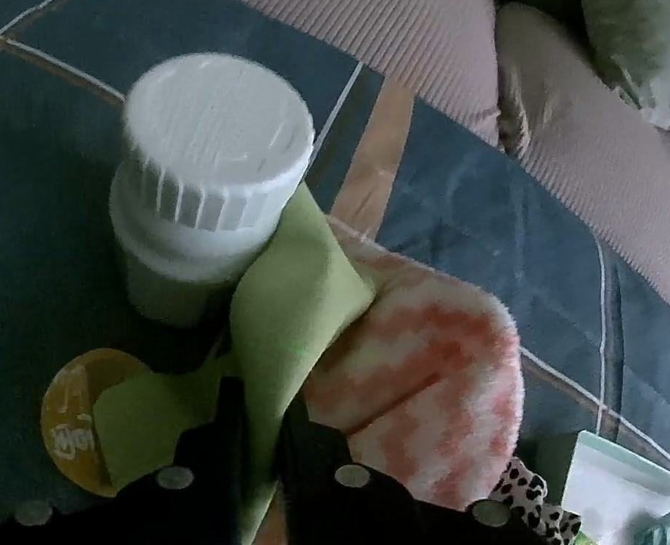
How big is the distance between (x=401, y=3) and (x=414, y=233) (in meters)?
0.291

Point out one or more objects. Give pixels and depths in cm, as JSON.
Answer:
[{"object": "white bottle", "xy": [212, 167], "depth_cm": 9.6}, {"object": "green cloth", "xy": [293, 299], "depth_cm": 11.9}, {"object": "pink sock", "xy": [417, 372], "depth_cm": 14.1}]

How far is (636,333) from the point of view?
297mm

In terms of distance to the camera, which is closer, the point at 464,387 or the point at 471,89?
the point at 464,387

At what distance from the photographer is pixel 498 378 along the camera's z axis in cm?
13.0

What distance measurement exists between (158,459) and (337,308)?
7.4 cm

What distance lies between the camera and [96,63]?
198mm

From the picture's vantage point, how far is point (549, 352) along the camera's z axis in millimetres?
243

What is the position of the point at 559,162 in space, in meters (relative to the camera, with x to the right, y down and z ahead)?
(0.219, -0.102, 0.386)

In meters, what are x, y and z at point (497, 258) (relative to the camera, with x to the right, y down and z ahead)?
(0.095, -0.008, 0.252)

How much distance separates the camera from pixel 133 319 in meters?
0.160

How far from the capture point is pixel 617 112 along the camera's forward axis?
48.9 cm

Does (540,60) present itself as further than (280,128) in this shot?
Yes

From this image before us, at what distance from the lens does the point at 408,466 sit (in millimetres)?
121

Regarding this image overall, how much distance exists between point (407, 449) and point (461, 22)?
0.470 meters

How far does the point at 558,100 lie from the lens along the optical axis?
1.432 feet

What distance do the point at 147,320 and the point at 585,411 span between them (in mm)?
251

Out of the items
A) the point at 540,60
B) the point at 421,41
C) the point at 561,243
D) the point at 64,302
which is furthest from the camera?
the point at 540,60
